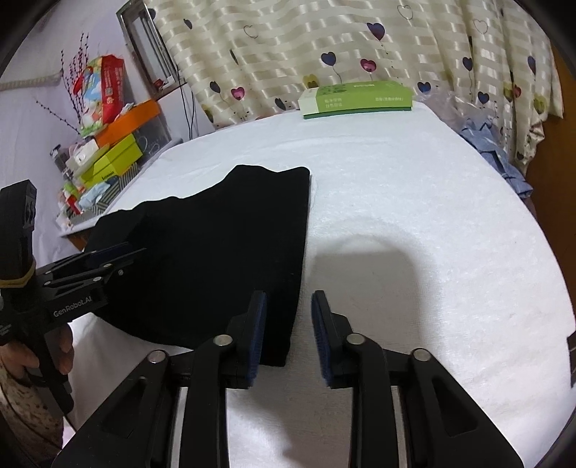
Distance from camera to point 415,212: does it exceed 100 mm? (yes/no)
Yes.
Quick one: point 118,158 nearer the lens than point 334,265? (yes/no)
No.
the depth at point 233,342? No need to be exact.
74 mm.
What's the length of the vector from point 235,114 to point 415,212? No need to be exact.
605 mm.
